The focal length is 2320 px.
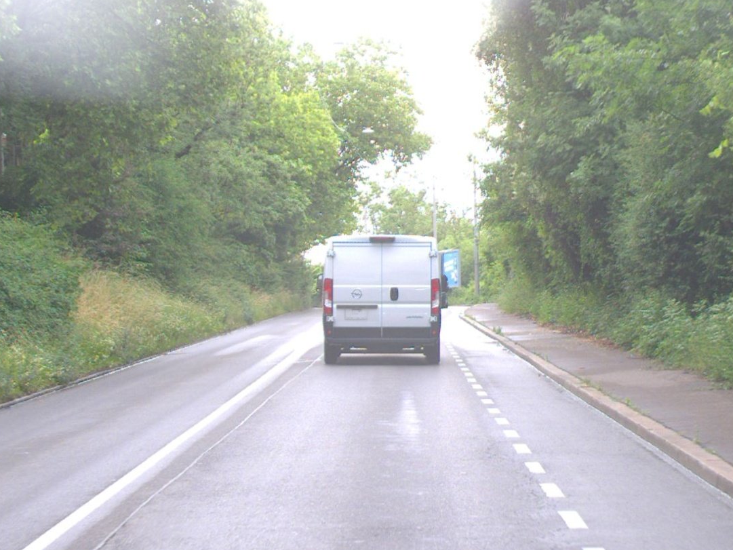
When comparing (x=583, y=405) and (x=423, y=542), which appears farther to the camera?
(x=583, y=405)

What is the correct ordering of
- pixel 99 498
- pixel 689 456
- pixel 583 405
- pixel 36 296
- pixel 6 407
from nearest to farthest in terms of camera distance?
1. pixel 99 498
2. pixel 689 456
3. pixel 583 405
4. pixel 6 407
5. pixel 36 296

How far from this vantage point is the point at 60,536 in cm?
1383

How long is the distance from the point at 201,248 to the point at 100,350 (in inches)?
1343

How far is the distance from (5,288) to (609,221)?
51.8 ft

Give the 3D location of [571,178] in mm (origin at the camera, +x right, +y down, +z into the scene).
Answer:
(4283, -2000, 48449)

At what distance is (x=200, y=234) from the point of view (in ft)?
239

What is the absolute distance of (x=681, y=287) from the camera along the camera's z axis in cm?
4067

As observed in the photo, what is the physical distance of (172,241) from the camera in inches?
2788

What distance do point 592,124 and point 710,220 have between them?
23.8 feet

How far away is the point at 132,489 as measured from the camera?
16.8m

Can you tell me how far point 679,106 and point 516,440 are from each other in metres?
15.1

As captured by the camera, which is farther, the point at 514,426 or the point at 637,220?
the point at 637,220

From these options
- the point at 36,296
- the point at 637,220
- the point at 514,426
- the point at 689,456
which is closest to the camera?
the point at 689,456

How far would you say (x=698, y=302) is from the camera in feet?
116

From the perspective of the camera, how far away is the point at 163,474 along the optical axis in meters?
18.1

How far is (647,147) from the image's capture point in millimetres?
43350

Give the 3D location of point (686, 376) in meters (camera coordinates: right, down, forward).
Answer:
(4.19, 1.31, 30.29)

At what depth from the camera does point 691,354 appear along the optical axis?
34.1 metres

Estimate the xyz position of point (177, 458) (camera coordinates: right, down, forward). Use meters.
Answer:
(-1.59, 1.53, 19.60)

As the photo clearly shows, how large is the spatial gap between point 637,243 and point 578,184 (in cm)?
176

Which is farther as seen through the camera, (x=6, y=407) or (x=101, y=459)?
(x=6, y=407)

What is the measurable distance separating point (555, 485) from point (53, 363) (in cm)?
1843
